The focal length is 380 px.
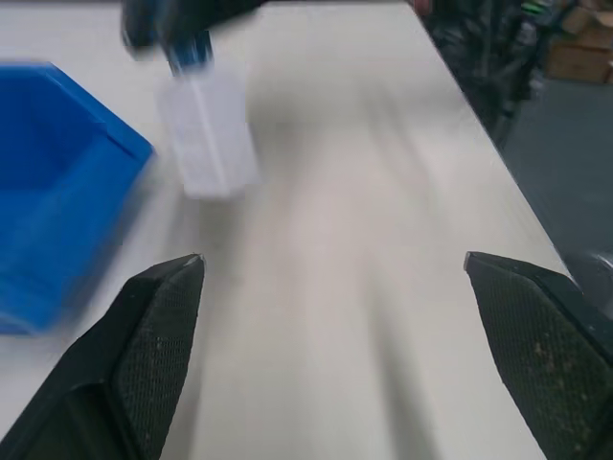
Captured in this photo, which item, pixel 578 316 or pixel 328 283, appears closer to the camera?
pixel 578 316

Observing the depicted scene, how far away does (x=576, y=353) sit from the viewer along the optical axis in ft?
0.205

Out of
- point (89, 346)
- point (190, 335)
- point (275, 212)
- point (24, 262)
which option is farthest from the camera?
point (275, 212)

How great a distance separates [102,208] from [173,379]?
133 millimetres

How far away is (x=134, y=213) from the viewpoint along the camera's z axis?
220 mm

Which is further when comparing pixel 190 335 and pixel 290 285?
pixel 290 285

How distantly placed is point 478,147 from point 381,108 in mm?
84

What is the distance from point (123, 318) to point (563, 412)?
7.9 centimetres

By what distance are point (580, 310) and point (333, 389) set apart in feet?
0.333

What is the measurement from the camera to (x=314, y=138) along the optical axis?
0.926 ft

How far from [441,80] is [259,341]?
307 millimetres

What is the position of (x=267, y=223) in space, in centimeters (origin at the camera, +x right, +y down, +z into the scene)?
(-2.2, -0.4, 21.4)

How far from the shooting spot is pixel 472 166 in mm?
259

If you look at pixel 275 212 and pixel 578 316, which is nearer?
pixel 578 316

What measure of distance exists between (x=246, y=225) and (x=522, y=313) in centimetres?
15.9

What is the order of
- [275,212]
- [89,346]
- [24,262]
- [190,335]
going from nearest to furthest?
1. [89,346]
2. [190,335]
3. [24,262]
4. [275,212]

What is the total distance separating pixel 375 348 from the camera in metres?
0.159

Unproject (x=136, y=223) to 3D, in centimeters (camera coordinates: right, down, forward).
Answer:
(-9.7, -0.4, 21.4)

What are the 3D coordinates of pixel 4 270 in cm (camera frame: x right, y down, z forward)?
(-10.6, 1.4, 13.0)

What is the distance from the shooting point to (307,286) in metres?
0.183

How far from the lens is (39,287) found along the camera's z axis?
14.2 centimetres

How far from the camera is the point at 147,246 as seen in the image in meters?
0.202

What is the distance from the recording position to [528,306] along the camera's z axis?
7.4 centimetres
